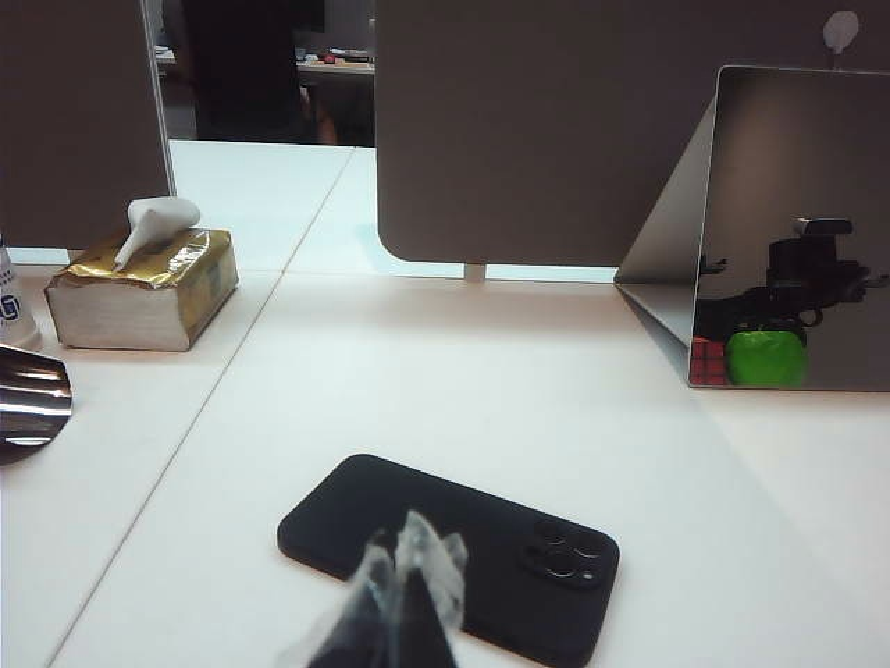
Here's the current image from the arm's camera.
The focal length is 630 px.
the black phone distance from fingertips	22 centimetres
